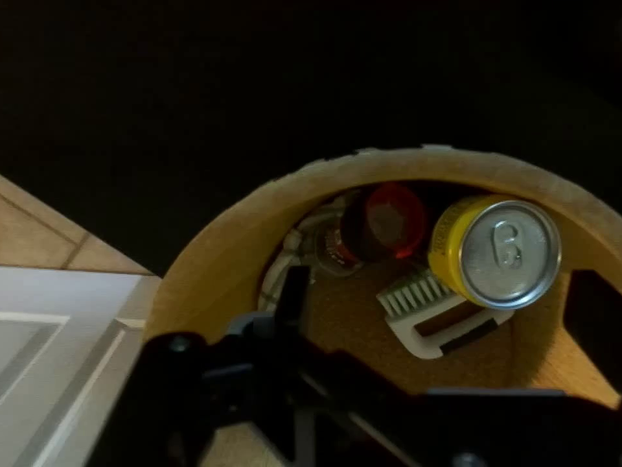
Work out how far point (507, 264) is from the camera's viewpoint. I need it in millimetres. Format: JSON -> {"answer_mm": 224}
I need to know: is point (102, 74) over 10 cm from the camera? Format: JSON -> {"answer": true}
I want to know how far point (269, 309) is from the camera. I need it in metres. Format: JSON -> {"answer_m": 0.356}
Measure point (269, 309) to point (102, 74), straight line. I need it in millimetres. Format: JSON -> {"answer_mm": 208}
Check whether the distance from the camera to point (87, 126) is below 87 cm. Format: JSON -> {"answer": true}
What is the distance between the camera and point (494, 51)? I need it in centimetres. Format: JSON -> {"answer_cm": 32.7}
